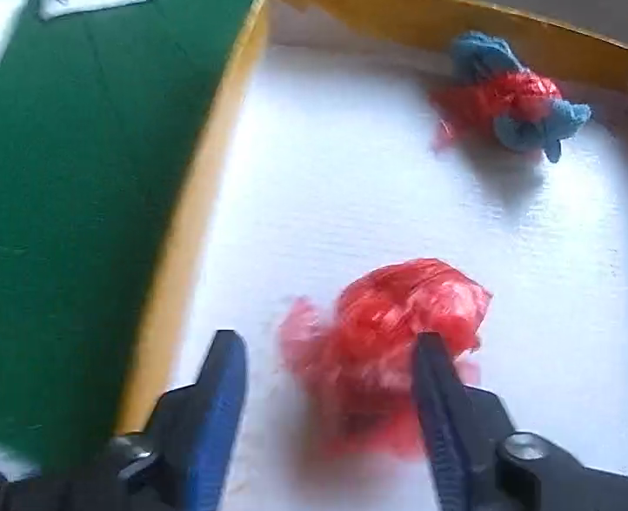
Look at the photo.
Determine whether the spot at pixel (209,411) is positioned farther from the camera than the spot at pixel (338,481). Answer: No.
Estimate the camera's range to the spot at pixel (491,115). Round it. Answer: Approx. 24 cm.
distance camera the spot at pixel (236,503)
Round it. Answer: Approx. 16 cm.
